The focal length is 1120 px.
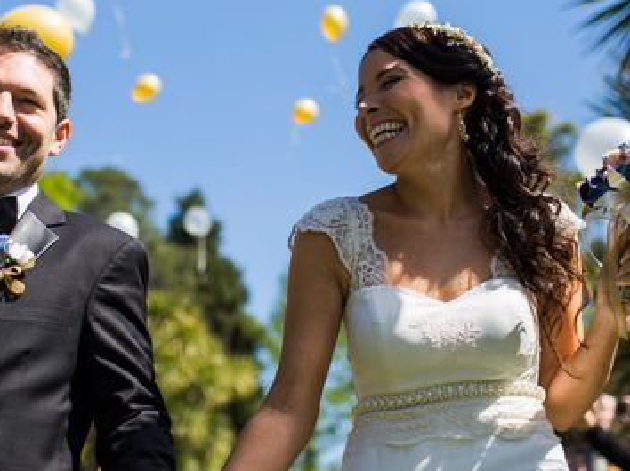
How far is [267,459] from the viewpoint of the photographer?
105 inches

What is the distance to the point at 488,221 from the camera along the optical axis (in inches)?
121

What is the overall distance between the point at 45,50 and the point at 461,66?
1152 millimetres

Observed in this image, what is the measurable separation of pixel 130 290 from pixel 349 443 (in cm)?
72

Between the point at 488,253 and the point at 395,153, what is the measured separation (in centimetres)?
36

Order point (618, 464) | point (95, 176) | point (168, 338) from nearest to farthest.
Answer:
point (618, 464) → point (168, 338) → point (95, 176)

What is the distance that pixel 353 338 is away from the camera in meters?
2.86

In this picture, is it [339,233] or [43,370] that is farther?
[339,233]

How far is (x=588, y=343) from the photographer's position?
294cm

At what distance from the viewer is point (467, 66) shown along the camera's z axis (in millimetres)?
3164

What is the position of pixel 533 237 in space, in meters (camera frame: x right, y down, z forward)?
(0.58, 0.00, 3.01)

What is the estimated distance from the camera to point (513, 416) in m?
2.78

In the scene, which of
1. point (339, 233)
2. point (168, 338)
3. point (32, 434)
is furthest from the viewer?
point (168, 338)

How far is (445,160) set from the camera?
3132 millimetres

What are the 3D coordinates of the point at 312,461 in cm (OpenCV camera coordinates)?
(-9, 693, 3497)

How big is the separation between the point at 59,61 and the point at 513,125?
1307mm

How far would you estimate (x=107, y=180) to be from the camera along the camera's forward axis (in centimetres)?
5404

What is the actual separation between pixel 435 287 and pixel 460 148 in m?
0.51

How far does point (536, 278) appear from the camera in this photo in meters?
2.97

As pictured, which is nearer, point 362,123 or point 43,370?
point 43,370

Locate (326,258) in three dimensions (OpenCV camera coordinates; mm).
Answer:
(30, 60, 2937)

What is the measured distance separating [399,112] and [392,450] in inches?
34.9

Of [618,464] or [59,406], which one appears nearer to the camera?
[59,406]
